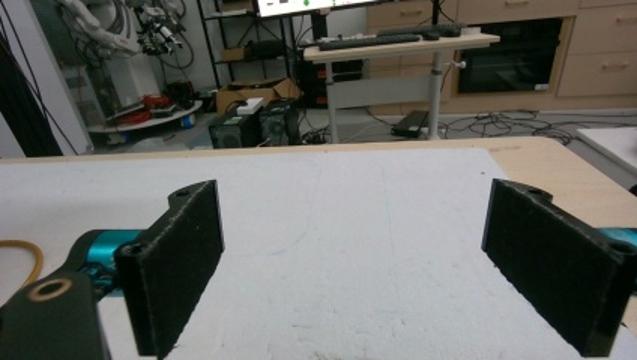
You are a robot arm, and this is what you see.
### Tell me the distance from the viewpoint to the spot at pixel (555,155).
Approx. 41.1 cm.

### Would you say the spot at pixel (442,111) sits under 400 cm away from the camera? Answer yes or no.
Yes.

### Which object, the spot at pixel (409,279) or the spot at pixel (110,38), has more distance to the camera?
The spot at pixel (110,38).

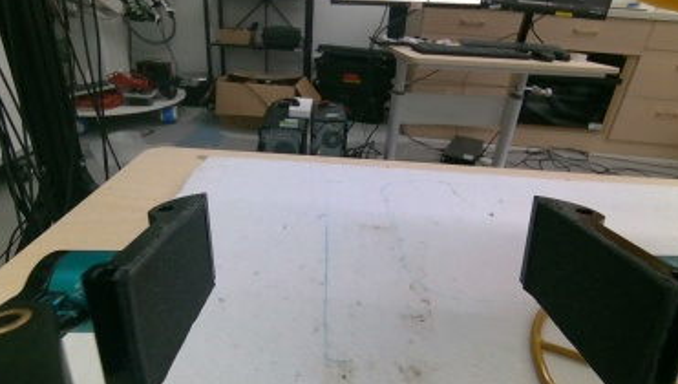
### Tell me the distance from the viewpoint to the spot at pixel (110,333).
Approx. 6.2 cm.

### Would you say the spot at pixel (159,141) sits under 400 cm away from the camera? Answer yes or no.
Yes.

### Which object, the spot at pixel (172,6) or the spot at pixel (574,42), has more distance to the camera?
The spot at pixel (172,6).

